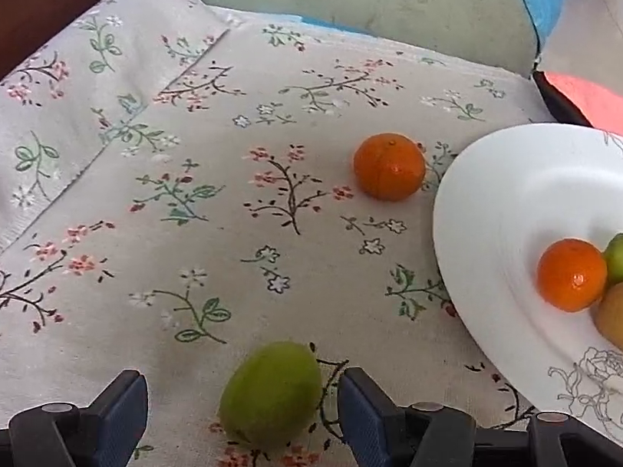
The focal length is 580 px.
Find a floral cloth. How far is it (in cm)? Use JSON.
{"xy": [212, 228], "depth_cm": 24.0}
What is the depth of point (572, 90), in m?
0.295
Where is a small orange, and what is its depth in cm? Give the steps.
Pixel: (387, 162)
Edges: (389, 133), (389, 200)
Apparent size = 200 - 133 = 67 px
Real size ≈ 3.1 cm
Distance = focal length × real size / apparent size = 580 × 3.1 / 67 = 26.8 cm
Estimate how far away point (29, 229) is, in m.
0.242
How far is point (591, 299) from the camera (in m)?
0.196
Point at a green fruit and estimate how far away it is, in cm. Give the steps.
Pixel: (272, 394)
Edges: (248, 442), (297, 344)
Apparent size = √((297 - 248)² + (442 - 344)²) = 110 px
Real size ≈ 3.4 cm
Distance = focal length × real size / apparent size = 580 × 3.4 / 110 = 17.9 cm
